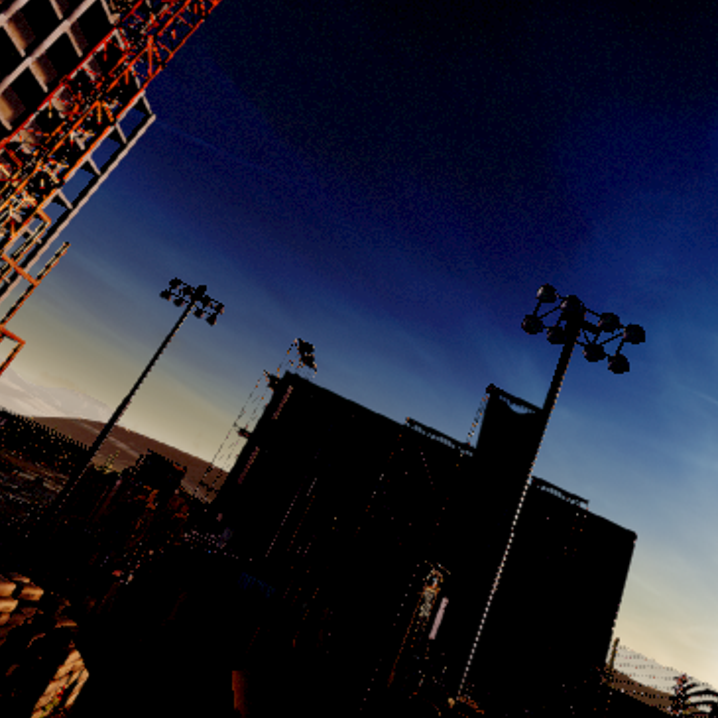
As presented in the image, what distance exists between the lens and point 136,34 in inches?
1506

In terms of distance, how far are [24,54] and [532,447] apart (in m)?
47.6

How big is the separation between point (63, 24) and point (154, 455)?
32610 mm

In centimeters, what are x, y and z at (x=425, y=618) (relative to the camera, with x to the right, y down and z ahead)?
(123, 411, 1105)

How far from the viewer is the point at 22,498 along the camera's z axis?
3618cm

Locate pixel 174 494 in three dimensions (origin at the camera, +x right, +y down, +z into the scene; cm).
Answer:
(-986, 717, 3937)

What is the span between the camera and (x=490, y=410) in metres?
39.1

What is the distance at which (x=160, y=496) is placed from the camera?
3774 cm

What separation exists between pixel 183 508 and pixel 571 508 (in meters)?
23.1

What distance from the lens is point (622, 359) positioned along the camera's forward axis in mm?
14867

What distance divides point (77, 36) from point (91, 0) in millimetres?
7759

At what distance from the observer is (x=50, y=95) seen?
36.9 metres

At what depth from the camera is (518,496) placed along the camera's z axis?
47.4 ft

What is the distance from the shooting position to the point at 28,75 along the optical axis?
48.0 metres

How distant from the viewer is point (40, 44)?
151 feet

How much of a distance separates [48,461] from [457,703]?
62.7 m

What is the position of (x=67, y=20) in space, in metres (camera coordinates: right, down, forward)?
(-21.08, -25.16, 46.77)
